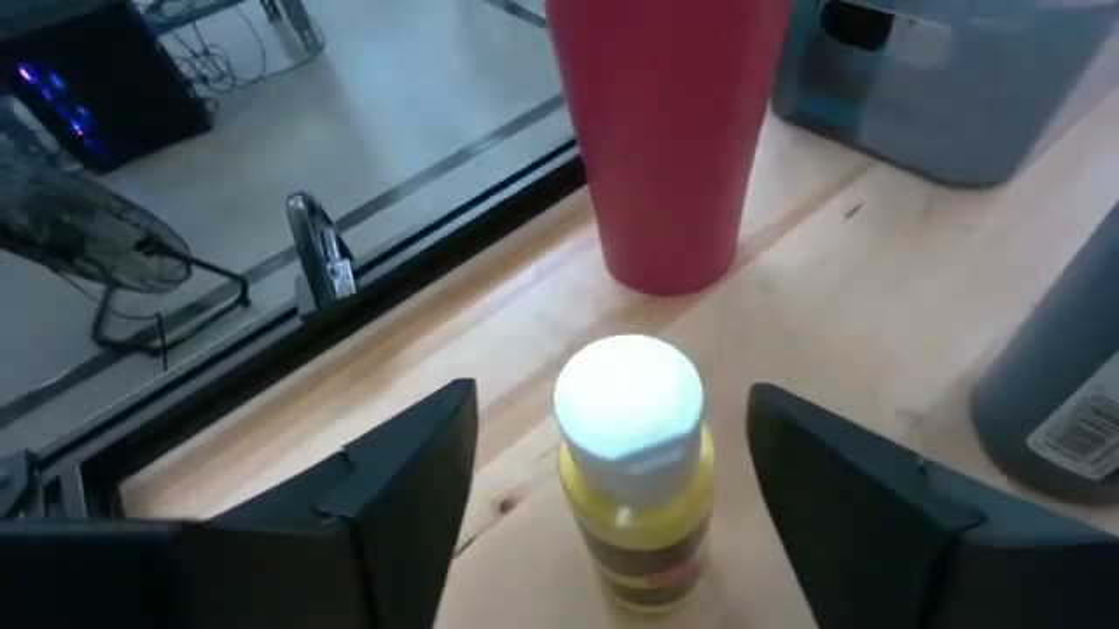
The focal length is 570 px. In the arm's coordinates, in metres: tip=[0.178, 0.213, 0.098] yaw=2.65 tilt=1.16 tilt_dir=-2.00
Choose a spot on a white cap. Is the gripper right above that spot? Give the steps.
White cap: pixel (633, 472)
Where the gripper would land: (615, 418)
Offset right in the picture ≈ 0.003 m
Offset up in the picture ≈ -0.016 m
Picture right, in the arm's axes = (cos(yaw), sin(yaw)) = (cos(2.65), sin(2.65)) = (-0.882, 0.472)
Picture up, in the arm's axes = (-sin(yaw), cos(yaw)) = (-0.472, -0.882)
Move = offset right · picture right + offset up · picture up = 0.003 · (-0.882, 0.472) + (-0.016) · (-0.472, -0.882) = (0.005, 0.016) m
New position = tip + move = (0.178, 0.213) + (0.005, 0.016) = (0.183, 0.229) m
Distance to move = √(0.005² + 0.016²) = 0.017 m
Lined up (within 0.02 m)? 0.017 < 0.02, so yes
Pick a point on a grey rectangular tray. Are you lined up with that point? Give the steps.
Grey rectangular tray: pixel (953, 79)
Where the gripper would land: (615, 418)
Offset right in the picture ≈ 0.145 m
Offset up in the picture ≈ 0.160 m
Picture right, in the arm's axes = (cos(yaw), sin(yaw)) = (cos(2.65), sin(2.65)) = (-0.882, 0.472)
Picture up, in the arm's axes = (-sin(yaw), cos(yaw)) = (-0.472, -0.882)
Move = offset right · picture right + offset up · picture up = 0.145 · (-0.882, 0.472) + 0.160 · (-0.472, -0.882) = (-0.203, -0.073) m
New position = tip + move = (0.178, 0.213) + (-0.203, -0.073) = (-0.025, 0.140) m
Distance to move = √((-0.203)² + (-0.073)²) = 0.216 m
Lined up (within 0.02 m)? 0.216 ≥ 0.02, so no
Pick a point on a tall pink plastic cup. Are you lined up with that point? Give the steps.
Tall pink plastic cup: pixel (674, 130)
Where the gripper would land: (615, 418)
Offset right in the picture ≈ 0.026 m
Offset up in the picture ≈ 0.101 m
Picture right, in the arm's axes = (cos(yaw), sin(yaw)) = (cos(2.65), sin(2.65)) = (-0.882, 0.472)
Picture up, in the arm's axes = (-sin(yaw), cos(yaw)) = (-0.472, -0.882)
Move = offset right · picture right + offset up · picture up = 0.026 · (-0.882, 0.472) + 0.101 · (-0.472, -0.882) = (-0.071, -0.077) m
New position = tip + move = (0.178, 0.213) + (-0.071, -0.077) = (0.107, 0.136) m
Distance to move = √((-0.071)² + (-0.077)²) = 0.105 m
Lined up (within 0.02 m)? 0.105 ≥ 0.02, so no
